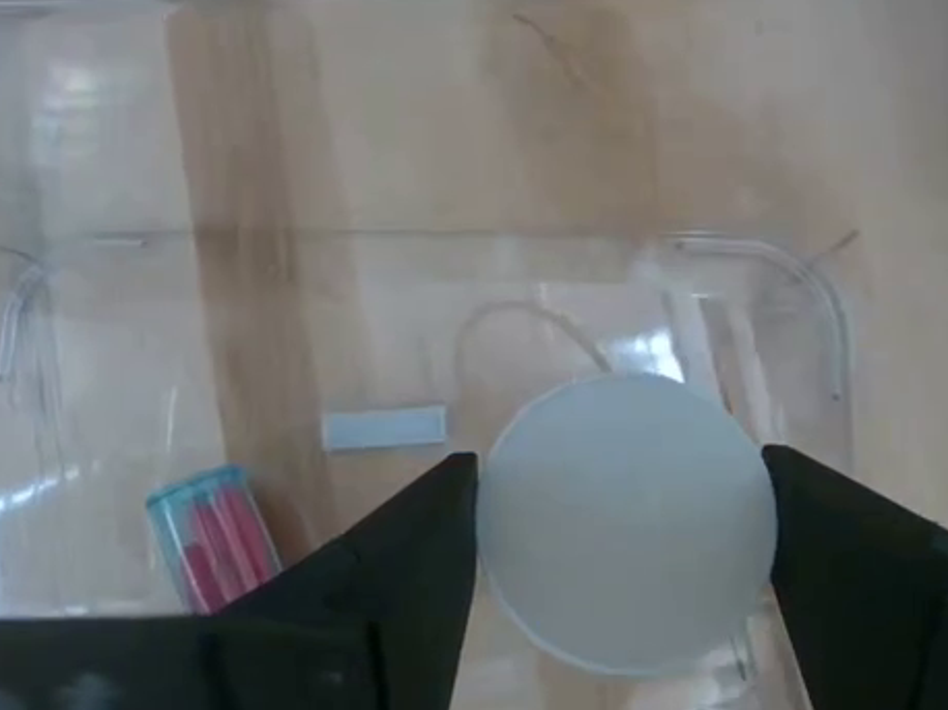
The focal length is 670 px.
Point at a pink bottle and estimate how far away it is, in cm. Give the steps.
Location: (208, 537)
Edges: (164, 559), (261, 519)
Size in pixels = sqrt((261 - 164)^2 + (559 - 519)^2) = 105 px
True size: about 2.5 cm
Distance = focal length * true size / size in pixels = 670 * 2.5 / 105 = 16.0 cm
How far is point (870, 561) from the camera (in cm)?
6.9
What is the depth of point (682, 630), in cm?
9.7
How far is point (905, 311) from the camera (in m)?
0.176
